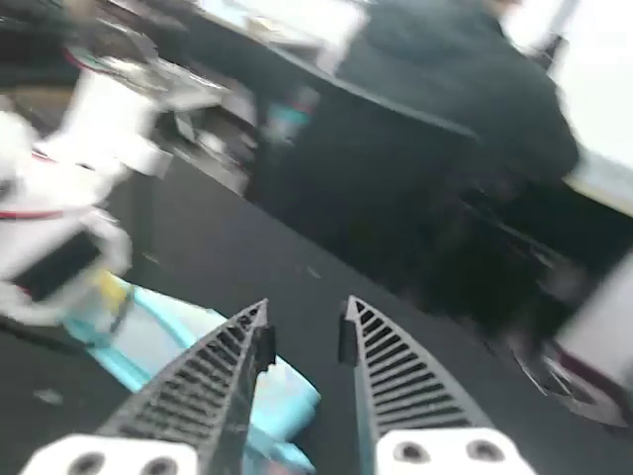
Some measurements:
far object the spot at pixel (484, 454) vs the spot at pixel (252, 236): the spot at pixel (252, 236)
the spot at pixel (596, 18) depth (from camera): 55.2 inches
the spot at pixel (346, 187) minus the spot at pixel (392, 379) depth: 26.2 inches
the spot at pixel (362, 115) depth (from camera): 27.4 inches
